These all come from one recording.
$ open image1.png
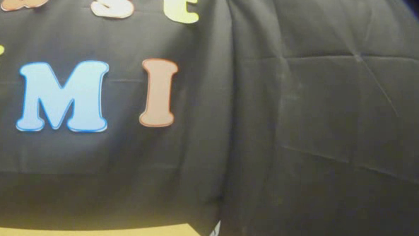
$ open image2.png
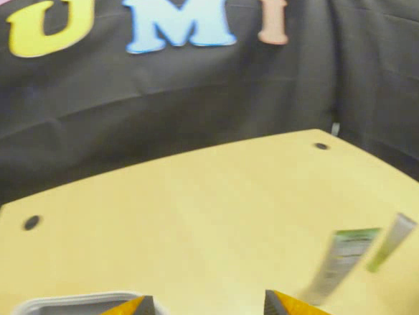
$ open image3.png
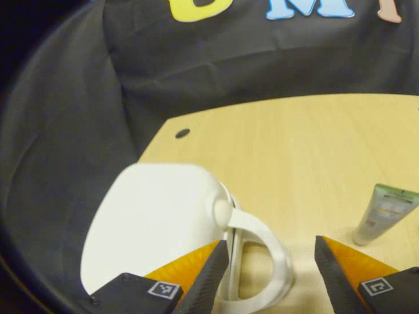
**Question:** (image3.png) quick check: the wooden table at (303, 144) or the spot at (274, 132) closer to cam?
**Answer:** The wooden table at (303, 144) is the nearer one.

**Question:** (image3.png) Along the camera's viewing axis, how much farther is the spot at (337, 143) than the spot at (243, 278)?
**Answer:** The gap is 13.8 cm.

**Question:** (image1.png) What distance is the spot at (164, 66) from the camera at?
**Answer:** Roughly 92.2 cm.

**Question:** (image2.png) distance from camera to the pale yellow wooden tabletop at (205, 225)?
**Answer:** 43.5 cm or so.

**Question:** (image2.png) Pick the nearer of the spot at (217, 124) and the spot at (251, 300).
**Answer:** The spot at (251, 300) is closer to the camera.

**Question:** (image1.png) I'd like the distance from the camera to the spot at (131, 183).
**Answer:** Maybe 79.1 cm.

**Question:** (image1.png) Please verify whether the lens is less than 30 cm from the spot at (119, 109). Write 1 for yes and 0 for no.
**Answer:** 0

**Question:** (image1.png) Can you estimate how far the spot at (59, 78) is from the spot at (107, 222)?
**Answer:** Approximately 62.8 cm.

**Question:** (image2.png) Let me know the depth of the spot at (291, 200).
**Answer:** The camera is 50.3 cm from the spot at (291, 200).

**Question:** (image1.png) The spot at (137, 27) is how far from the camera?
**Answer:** Roughly 88.4 cm from the viewpoint.

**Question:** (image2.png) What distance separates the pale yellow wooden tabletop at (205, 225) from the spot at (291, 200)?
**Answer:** They're about 21.9 cm apart.

